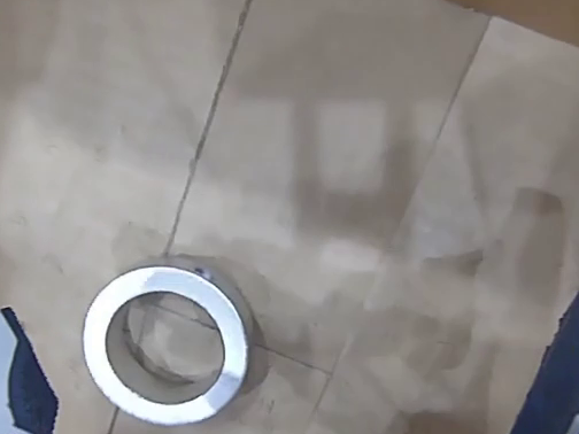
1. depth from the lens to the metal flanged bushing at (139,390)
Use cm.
16.9 centimeters from the camera.
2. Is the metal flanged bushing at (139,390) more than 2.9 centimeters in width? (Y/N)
Y
